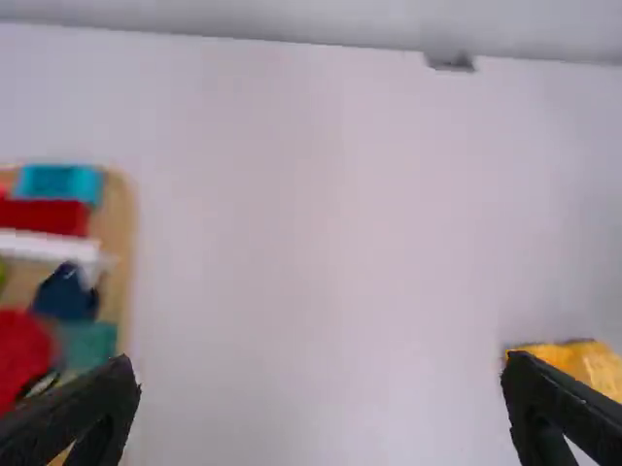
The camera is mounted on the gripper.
which one is more distant point x=535, y=374 or point x=53, y=105
(a) point x=53, y=105
(b) point x=535, y=374
(a) point x=53, y=105
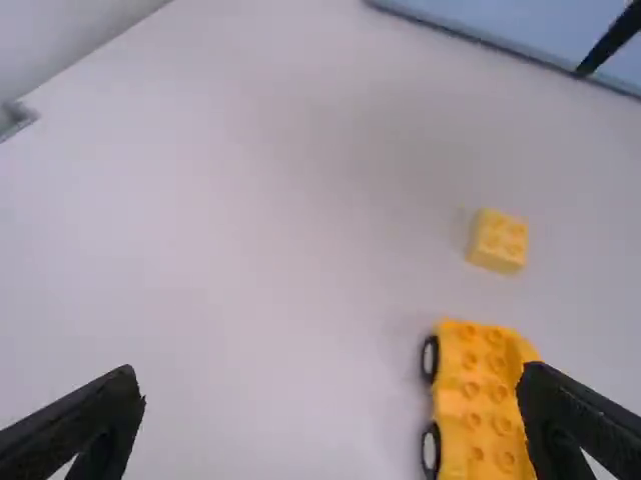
which one is more distant point x=248, y=141 or point x=259, y=397
(a) point x=259, y=397
(b) point x=248, y=141
(b) point x=248, y=141
